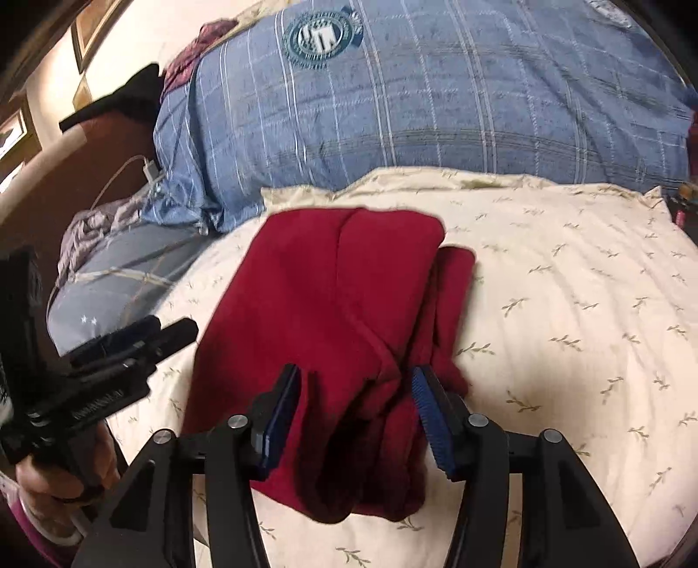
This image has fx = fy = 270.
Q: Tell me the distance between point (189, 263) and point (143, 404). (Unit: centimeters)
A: About 33.4 cm apart.
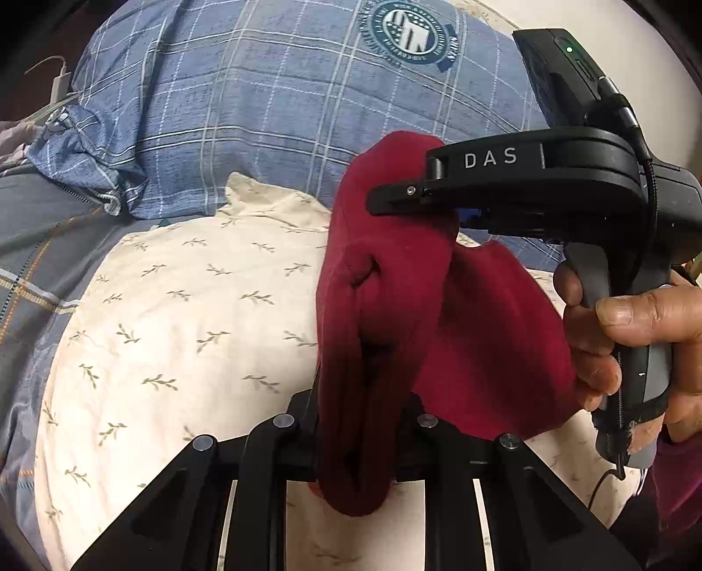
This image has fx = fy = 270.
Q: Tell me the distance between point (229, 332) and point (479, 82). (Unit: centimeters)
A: About 45.9 cm apart.
